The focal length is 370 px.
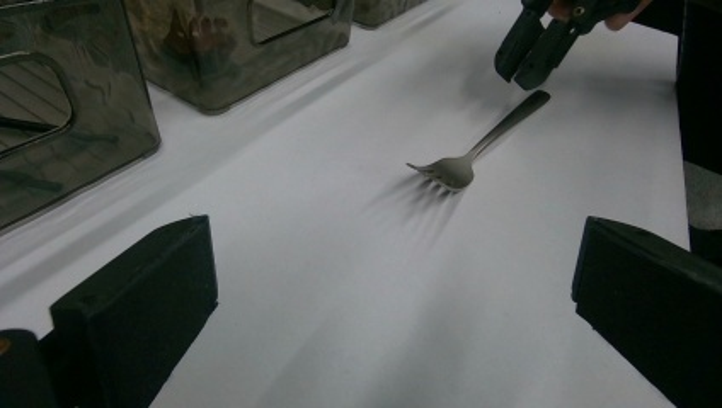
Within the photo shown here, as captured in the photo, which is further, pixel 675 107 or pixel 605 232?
pixel 675 107

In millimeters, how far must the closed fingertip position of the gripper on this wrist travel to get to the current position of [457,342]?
63

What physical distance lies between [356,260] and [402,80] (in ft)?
0.545

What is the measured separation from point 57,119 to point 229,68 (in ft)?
0.300

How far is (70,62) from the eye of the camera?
136 mm

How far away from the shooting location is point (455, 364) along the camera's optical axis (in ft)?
0.455

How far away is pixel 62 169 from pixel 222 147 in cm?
7.0

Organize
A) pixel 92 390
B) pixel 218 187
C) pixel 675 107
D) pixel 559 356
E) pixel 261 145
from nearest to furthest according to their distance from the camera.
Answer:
pixel 92 390
pixel 559 356
pixel 218 187
pixel 261 145
pixel 675 107

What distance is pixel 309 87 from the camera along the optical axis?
25.2cm

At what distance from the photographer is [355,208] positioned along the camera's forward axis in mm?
184

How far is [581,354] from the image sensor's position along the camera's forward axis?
149mm

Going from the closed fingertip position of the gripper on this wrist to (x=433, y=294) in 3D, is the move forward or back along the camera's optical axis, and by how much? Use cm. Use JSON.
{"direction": "forward", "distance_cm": 4.4}

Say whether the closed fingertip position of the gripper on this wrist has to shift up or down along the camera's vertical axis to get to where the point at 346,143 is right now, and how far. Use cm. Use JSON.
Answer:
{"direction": "up", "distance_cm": 4.3}

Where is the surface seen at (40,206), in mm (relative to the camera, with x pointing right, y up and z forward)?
(-134, -1, 153)

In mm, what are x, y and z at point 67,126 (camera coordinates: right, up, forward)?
(-117, 31, 146)

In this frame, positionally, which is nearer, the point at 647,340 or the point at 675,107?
the point at 647,340

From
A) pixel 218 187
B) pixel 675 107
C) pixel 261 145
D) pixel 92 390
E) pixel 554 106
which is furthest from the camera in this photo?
pixel 675 107

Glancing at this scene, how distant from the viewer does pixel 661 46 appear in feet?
1.341

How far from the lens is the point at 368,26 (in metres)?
0.331

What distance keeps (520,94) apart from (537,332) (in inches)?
7.96

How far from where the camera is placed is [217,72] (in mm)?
202

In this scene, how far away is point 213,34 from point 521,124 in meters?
0.204

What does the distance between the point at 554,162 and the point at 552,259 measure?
0.082m

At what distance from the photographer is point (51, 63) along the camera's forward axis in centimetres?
13.2

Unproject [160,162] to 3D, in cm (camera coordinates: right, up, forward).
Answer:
(-10.1, 2.1, 18.6)

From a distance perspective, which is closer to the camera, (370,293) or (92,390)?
(92,390)

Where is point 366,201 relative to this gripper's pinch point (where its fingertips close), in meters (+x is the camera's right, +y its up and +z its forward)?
(-0.007, 0.009, 0.075)
